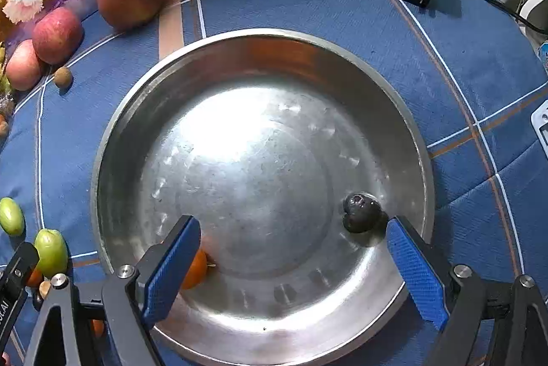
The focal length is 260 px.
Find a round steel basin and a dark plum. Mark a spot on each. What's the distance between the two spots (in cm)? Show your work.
Round steel basin: at (414, 128), depth ≈ 14.8 cm
Dark plum: at (360, 212), depth ≈ 14.9 cm
Gap across the image ≈ 6.2 cm
Depth gap = 14.9 − 14.8 = 0.1 cm
Distance = √(gap across the image² + depth gap²) = √(6.2² + 0.1²) = 6.2 cm
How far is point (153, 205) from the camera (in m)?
0.171
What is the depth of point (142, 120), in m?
0.171
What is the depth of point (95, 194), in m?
0.143
